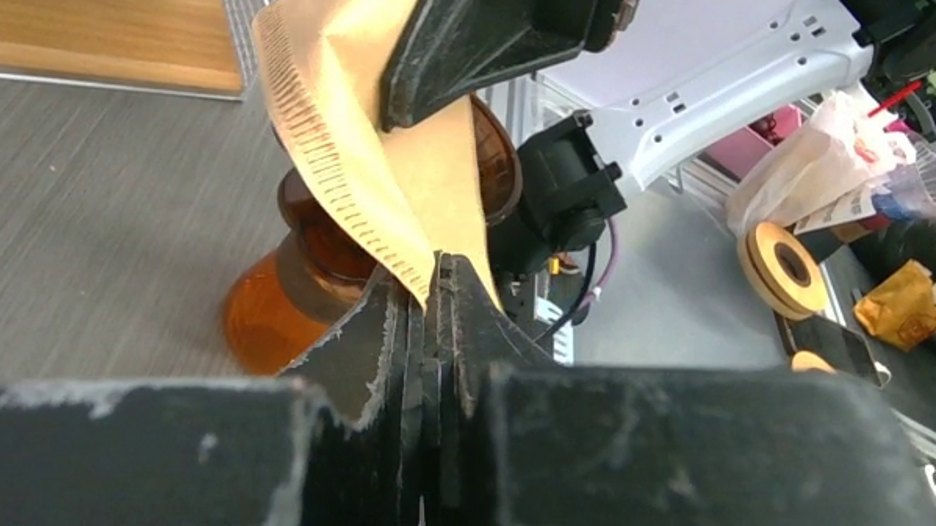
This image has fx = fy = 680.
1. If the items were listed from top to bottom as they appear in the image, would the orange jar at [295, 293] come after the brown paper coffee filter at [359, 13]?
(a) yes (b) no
(a)
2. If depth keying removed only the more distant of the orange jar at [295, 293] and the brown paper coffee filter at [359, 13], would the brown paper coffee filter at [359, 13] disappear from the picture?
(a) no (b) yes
(a)
